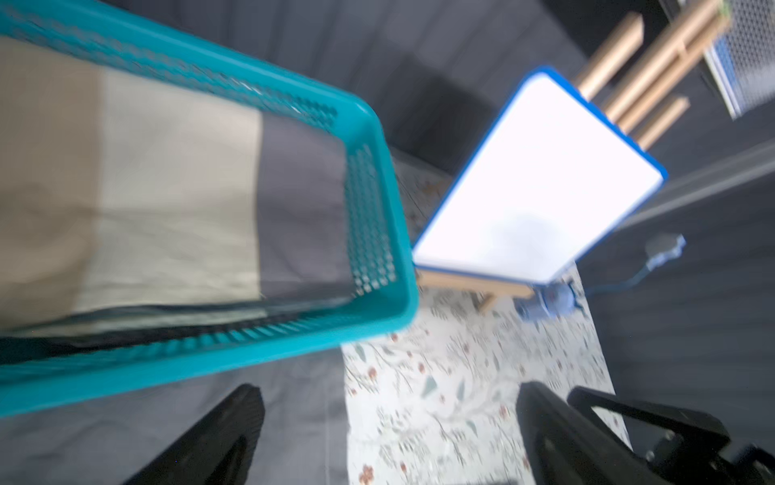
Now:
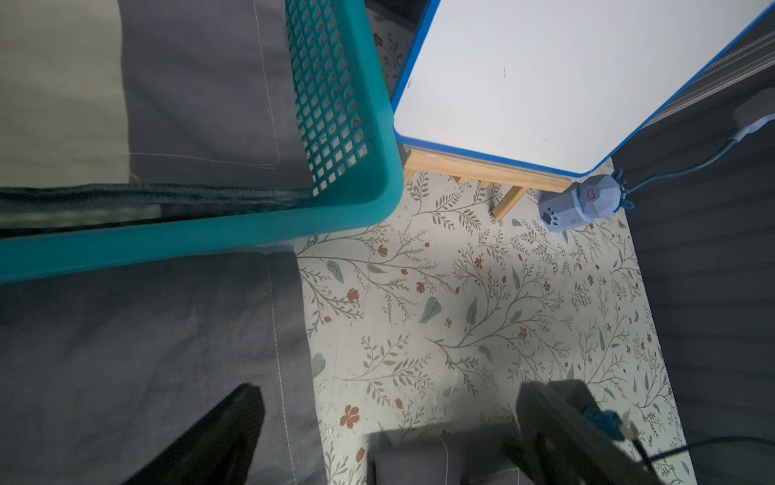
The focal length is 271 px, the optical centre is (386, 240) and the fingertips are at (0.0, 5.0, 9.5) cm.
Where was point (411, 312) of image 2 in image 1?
[413, 388]
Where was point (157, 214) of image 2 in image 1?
[264, 316]
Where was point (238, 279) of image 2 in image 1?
[306, 360]
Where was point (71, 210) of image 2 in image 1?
[224, 315]
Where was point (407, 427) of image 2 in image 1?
out of view
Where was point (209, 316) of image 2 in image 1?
[287, 386]
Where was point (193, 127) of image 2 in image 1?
[291, 260]
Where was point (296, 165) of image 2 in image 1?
[346, 279]
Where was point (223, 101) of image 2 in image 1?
[307, 241]
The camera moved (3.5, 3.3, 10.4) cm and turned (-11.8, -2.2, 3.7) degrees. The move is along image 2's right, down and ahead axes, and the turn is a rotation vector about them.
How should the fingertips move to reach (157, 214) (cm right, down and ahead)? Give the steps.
In image 1: (264, 316)
Lens distortion: small
Without the rotation = (264, 316) rotated by (11.8, 2.2, -3.7) degrees = (284, 265)
Shift in x = 284 - 157 = 127 px
Pixels from centre = 284 - 386 = -102 px
Depth = (focal length * move right - pixels from centre * move ahead) / shift = (271 * 3.5 - (-102) * 10.4) / 127 = (948.5 - (-1060.8)) / 127 = 2009.3 / 127 = 15.8 cm
Right of the camera = (x - centre x) * depth / focal length = (157 - 386) * 15.8 / 271 = -13.4 cm
Down from the camera = (y - centre y) * depth / focal length = (214 - 240) * 15.8 / 271 = -1.5 cm
From the fingertips = (right, down, depth) - fingertips = (-13.4, -1.5, 15.8) - (0.0, 5.0, 9.5) = (-13.4, -6.5, 6.3) cm
Between the fingers? no
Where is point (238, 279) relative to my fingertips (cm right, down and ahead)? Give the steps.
In image 1: (306, 360)
Lens distortion: small
Without the rotation = (306, 360) rotated by (11.8, 2.2, -3.7) degrees = (328, 301)
Shift in x = 328 - 238 = 90 px
Pixels from centre = 328 - 386 = -58 px
Depth = (focal length * move right - pixels from centre * move ahead) / shift = (271 * 3.5 - (-58) * 10.4) / 90 = (948.5 - (-603.2)) / 90 = 1551.7 / 90 = 17.2 cm
Right of the camera ~ -9.4 cm
Down from the camera ~ 2.3 cm
From the fingertips = (right, down, depth) - fingertips = (-9.4, 2.3, 17.2) - (0.0, 5.0, 9.5) = (-9.4, -2.7, 7.7) cm
Between the fingers? no
